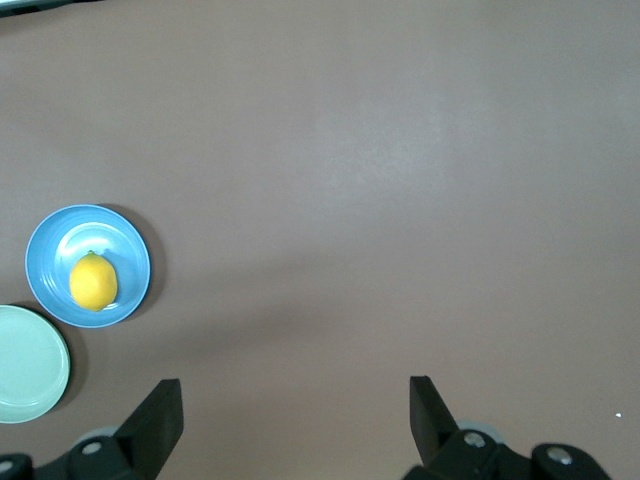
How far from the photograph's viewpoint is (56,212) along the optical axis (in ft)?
1.967

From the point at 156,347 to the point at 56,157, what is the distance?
34.8 centimetres

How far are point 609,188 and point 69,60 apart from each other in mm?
875

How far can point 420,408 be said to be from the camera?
0.437 feet

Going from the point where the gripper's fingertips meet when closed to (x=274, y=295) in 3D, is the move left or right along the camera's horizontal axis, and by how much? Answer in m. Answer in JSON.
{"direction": "left", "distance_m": 0.067}

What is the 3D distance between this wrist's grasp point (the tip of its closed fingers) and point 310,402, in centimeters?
53.1

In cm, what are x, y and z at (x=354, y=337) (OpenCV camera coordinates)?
(5.3, 15.8, 63.8)

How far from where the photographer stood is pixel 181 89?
23.72 inches

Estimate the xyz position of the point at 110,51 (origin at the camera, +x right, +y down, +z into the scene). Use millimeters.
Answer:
(-331, -297, 598)

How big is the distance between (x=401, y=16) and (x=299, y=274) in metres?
0.430

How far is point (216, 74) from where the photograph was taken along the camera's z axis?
0.599 meters

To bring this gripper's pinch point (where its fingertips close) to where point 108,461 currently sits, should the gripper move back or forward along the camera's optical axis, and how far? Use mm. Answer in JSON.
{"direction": "back", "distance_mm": 67}

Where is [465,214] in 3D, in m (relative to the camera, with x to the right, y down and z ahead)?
(0.228, -0.043, 0.615)

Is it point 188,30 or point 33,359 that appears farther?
point 33,359

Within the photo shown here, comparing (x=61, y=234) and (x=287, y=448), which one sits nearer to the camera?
(x=61, y=234)

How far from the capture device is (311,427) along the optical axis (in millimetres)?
655

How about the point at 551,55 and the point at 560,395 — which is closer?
the point at 551,55

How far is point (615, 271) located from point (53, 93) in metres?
0.944

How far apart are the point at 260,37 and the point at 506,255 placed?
51.8 cm

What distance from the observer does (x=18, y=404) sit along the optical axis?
0.643 meters

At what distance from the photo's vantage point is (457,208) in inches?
24.20

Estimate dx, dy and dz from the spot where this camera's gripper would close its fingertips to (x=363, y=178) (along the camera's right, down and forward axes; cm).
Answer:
(7.6, -15.9, 44.8)

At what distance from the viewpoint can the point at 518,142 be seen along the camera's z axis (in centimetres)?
60.3

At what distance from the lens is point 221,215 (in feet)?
2.039

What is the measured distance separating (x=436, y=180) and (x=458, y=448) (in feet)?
1.807
